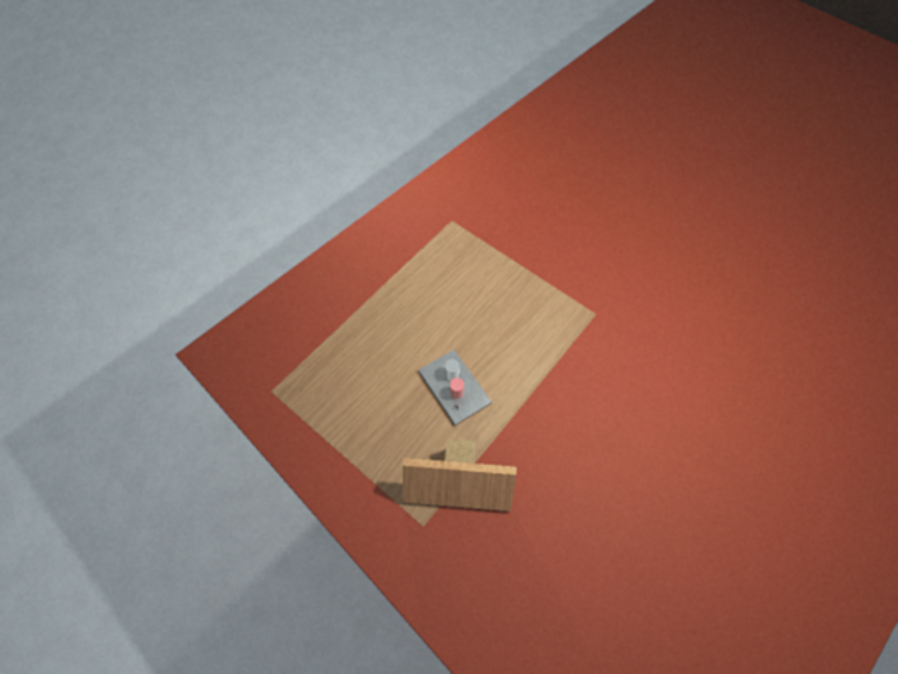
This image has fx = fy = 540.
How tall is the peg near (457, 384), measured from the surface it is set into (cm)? 3.3 centimeters
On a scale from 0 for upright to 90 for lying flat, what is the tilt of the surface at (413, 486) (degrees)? 30 deg
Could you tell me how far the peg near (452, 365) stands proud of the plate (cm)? 3.4 centimeters
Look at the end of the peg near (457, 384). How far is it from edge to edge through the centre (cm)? 2.1 centimeters
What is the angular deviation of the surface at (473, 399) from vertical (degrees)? 90 deg
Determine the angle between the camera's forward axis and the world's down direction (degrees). 28 deg
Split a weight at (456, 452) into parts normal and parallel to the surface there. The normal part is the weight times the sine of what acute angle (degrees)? 90 deg
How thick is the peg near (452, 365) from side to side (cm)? 2.3 centimeters
